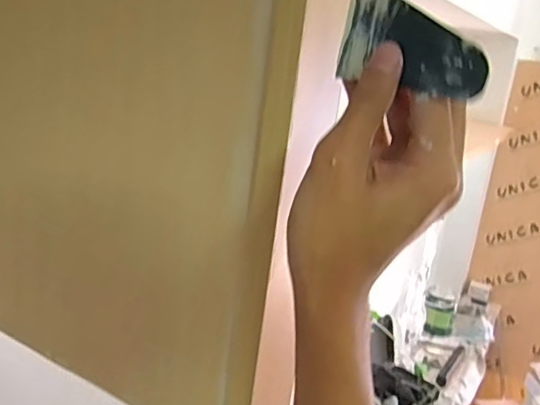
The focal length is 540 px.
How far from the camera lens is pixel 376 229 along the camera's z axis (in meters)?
0.252

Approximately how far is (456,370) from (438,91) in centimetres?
266.4

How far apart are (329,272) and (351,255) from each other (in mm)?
13

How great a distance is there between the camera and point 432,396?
2346mm

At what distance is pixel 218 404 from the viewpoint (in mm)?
427

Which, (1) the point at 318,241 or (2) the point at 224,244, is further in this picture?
(2) the point at 224,244

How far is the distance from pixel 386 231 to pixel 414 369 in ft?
7.991

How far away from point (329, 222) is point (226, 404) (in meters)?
0.230

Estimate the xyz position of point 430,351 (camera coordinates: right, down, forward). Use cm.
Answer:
(82.3, 76.2, 274.9)

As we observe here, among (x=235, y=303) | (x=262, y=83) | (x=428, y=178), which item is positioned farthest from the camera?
(x=235, y=303)

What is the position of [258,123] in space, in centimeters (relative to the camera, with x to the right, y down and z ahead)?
(-0.8, -5.3, 35.5)

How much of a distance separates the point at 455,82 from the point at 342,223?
8.0 centimetres

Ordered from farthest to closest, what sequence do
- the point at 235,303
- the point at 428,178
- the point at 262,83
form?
the point at 235,303 > the point at 262,83 > the point at 428,178

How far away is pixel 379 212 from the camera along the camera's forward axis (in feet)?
0.816

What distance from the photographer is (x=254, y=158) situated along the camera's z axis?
0.360 metres

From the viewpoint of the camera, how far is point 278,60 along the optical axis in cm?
33.2

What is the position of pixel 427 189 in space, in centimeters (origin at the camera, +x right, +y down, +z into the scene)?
(7.3, -0.6, 24.5)

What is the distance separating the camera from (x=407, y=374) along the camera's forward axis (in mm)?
2571

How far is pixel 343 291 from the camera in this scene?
25.8 cm

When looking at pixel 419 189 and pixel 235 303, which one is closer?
pixel 419 189

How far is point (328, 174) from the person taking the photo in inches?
9.80

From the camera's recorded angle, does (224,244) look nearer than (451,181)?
No

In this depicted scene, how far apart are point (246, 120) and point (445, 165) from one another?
0.525 feet
